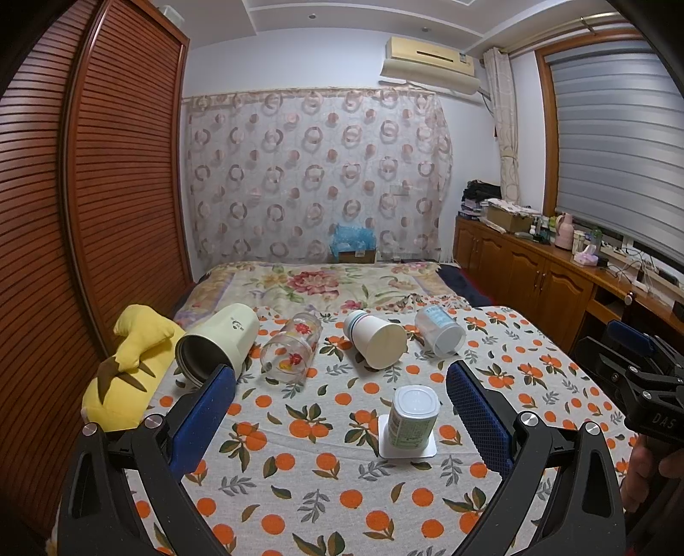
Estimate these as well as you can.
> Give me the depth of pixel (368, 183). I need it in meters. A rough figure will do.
Estimated at 2.1 meters.
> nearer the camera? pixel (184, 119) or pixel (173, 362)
Pretty sure it's pixel (173, 362).
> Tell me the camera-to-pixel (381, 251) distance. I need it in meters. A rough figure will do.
Pixel (381, 251) sits about 2.3 meters away.
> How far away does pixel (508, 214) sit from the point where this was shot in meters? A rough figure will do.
It's roughly 1.5 meters from the lens.
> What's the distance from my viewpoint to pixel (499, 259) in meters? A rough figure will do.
Maybe 1.7 meters.
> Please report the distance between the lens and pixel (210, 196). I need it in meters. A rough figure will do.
It's 2.0 meters away.
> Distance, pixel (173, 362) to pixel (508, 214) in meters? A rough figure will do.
Estimated: 2.0 meters.
